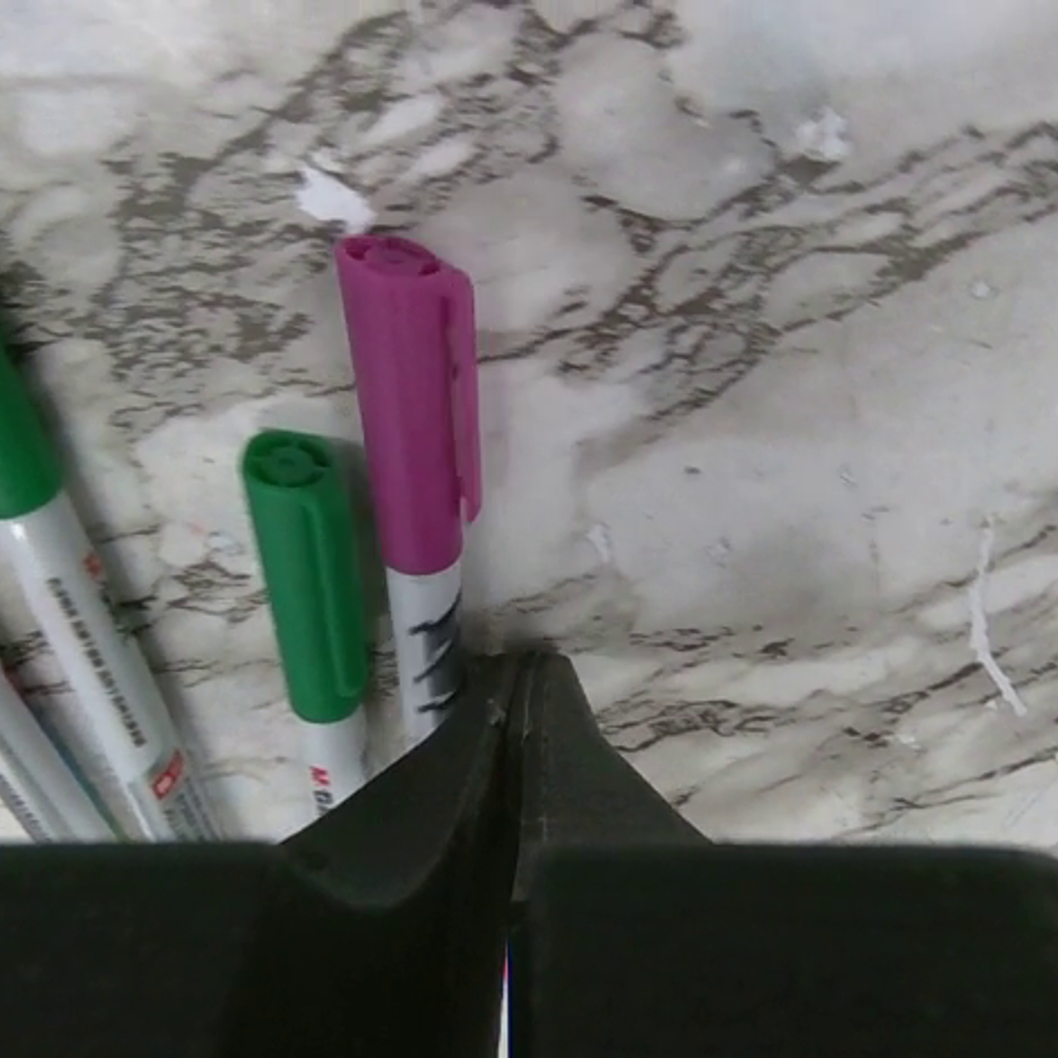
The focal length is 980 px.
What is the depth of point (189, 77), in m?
0.101
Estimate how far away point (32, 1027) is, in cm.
3.0
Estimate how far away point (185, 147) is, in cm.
10.5
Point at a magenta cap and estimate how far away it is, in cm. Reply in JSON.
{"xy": [405, 290], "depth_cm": 10.5}
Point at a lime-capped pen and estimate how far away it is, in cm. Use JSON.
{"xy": [293, 470], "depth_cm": 12.1}
